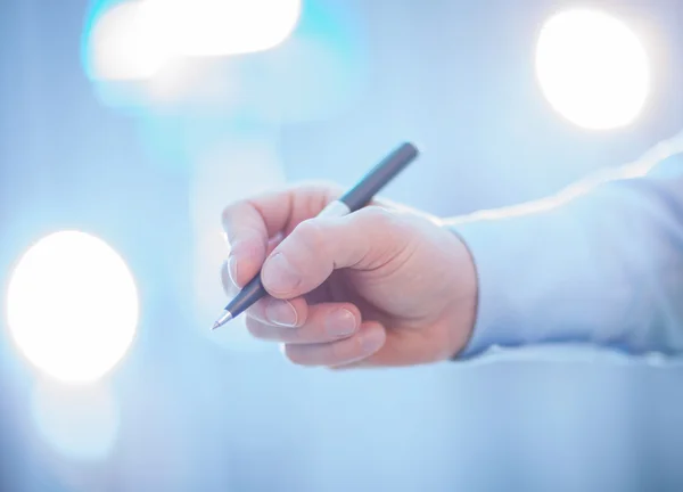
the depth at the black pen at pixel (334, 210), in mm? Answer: Approximately 394 millimeters.
